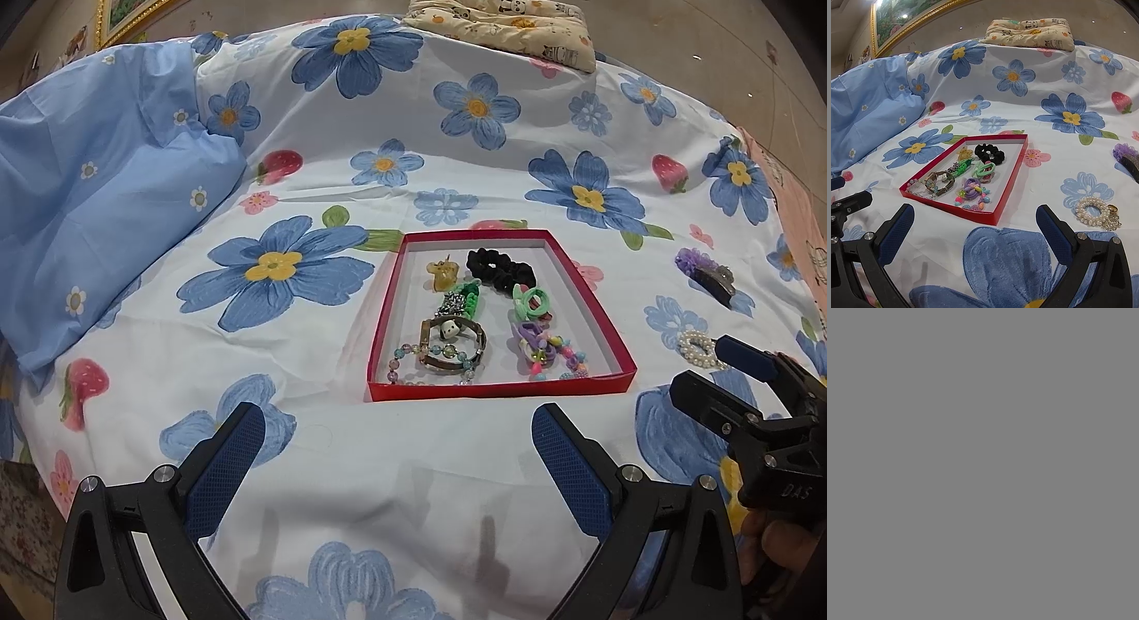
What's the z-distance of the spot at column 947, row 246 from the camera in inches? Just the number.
5.6
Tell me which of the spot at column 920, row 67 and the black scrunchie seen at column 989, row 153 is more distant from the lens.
spot at column 920, row 67
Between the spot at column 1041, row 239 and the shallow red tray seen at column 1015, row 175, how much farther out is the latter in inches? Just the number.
5.5
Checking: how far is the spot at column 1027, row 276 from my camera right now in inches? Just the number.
4.1
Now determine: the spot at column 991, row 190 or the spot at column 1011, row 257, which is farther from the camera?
spot at column 991, row 190
